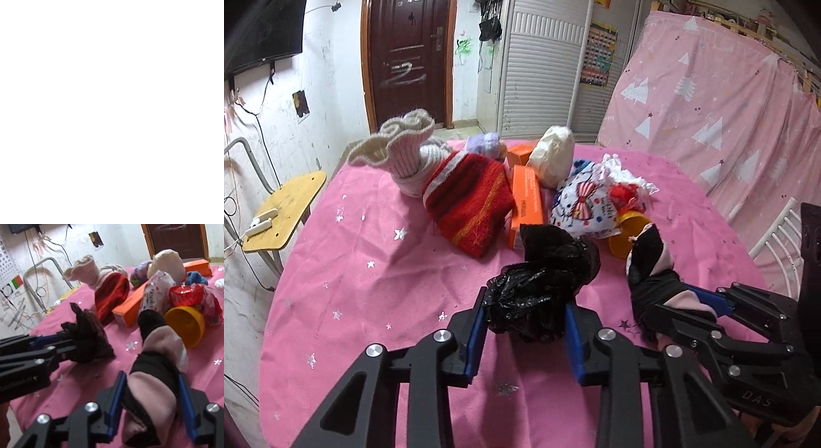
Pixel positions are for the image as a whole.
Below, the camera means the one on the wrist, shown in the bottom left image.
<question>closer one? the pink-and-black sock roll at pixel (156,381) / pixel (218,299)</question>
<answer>pink-and-black sock roll at pixel (156,381)</answer>
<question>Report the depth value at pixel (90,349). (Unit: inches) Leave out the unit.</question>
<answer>6.6</answer>
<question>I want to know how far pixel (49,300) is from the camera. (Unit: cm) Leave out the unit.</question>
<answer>115.2</answer>
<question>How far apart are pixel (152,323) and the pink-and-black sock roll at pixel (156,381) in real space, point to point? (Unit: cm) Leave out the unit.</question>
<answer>4.5</answer>
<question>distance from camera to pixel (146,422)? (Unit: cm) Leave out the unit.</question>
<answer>8.3</answer>
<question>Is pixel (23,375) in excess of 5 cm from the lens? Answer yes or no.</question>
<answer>yes</answer>
